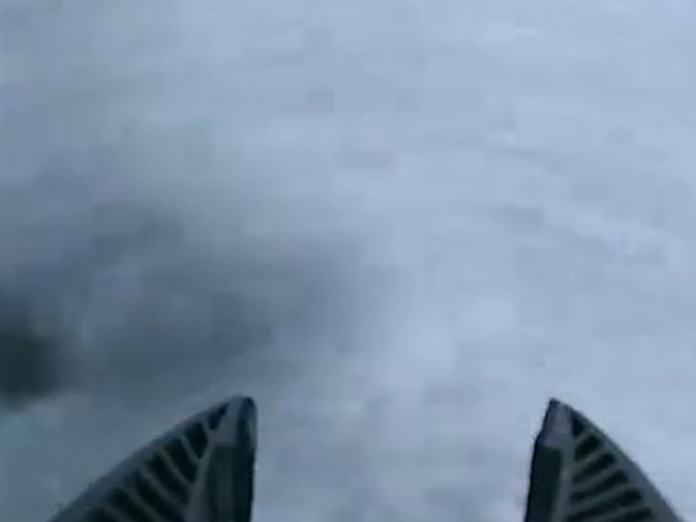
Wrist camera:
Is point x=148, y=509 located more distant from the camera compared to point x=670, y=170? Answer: No.
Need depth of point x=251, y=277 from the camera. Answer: Roughly 7.9 inches.
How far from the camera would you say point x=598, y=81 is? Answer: Roughly 8.7 inches.
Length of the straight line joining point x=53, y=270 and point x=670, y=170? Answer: Estimated: 6.0 inches.
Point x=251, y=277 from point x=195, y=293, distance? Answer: It's about 0.5 inches.
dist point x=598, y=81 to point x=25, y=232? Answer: Estimated: 5.9 inches.
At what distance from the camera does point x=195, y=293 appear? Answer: I'd estimate 7.9 inches.
